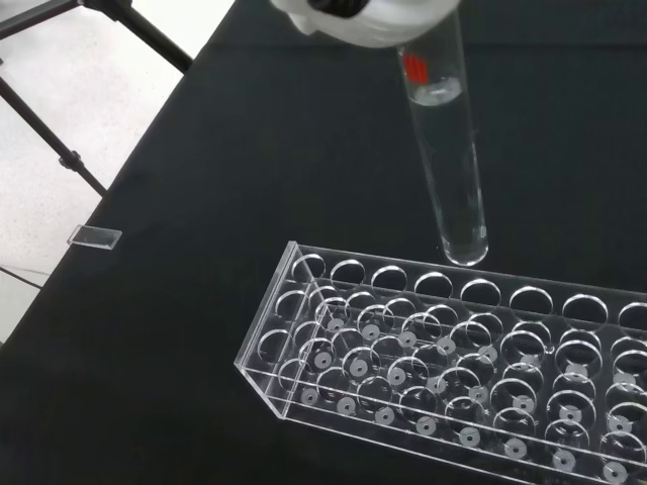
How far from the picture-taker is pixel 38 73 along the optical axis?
2.458m

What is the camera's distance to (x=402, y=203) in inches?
17.57

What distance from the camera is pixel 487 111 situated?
0.479 metres

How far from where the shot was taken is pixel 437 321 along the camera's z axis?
371 millimetres

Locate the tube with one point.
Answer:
(452, 172)

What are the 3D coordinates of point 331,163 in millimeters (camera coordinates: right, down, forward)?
(3, -64, 492)

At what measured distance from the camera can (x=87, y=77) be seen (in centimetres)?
233.2

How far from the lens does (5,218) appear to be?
6.374 feet

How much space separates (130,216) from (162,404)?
7.21 inches

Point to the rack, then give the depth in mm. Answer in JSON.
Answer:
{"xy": [446, 353], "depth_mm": 361}

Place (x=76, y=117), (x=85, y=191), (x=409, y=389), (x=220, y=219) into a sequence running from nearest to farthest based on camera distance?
(x=409, y=389), (x=220, y=219), (x=85, y=191), (x=76, y=117)

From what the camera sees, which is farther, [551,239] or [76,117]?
[76,117]

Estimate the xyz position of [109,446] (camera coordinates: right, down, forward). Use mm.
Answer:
(-137, 129, 394)

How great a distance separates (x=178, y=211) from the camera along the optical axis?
0.507 meters

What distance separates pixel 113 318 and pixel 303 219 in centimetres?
15.7

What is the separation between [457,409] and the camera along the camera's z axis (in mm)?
341

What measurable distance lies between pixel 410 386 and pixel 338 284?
0.072 meters

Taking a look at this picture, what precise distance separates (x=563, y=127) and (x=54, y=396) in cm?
40.5

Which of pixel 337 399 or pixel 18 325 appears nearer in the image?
pixel 337 399
